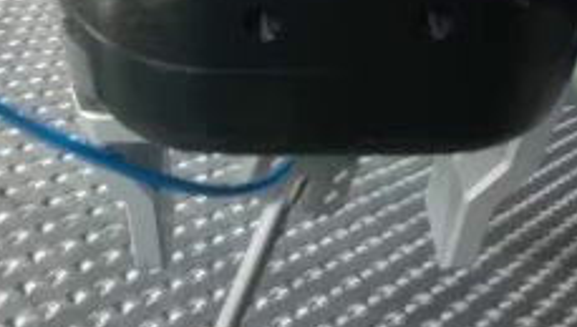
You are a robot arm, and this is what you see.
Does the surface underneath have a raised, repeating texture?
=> Yes, it is covered in a repeating pattern of small bumps.
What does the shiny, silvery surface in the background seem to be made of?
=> It seems to be made of metal, or something with a metallic finish.
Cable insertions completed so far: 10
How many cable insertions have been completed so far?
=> So far, 10 cable insertions have been completed.
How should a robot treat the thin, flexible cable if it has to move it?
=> Grip it lightly and avoid yanking.
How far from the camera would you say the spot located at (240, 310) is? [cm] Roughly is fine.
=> 25 cm.
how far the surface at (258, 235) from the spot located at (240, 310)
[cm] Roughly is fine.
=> 3 cm.
